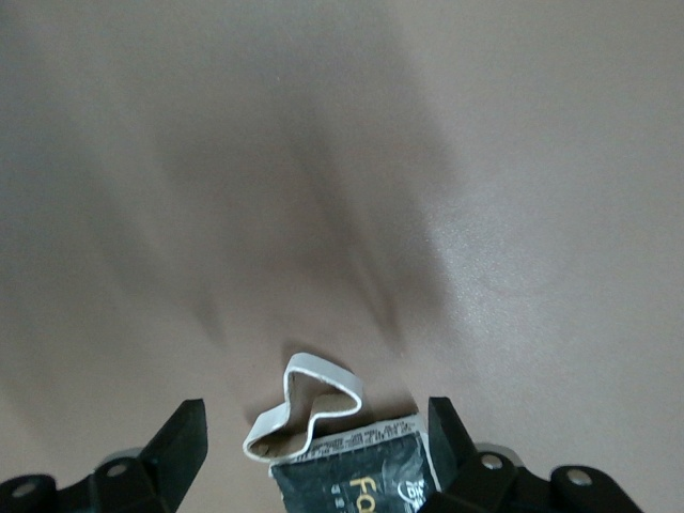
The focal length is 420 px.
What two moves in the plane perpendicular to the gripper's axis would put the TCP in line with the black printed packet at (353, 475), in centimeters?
Go 1.5 centimeters right and 4.0 centimeters down.

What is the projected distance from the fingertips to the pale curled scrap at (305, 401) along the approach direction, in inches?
Approx. 1.6 inches.

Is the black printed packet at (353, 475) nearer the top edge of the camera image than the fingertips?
No.

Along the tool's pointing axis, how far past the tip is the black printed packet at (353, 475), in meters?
0.017 meters ahead.

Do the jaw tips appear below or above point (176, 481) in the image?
In the image, the jaw tips are above point (176, 481).

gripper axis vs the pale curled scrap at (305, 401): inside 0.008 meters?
no

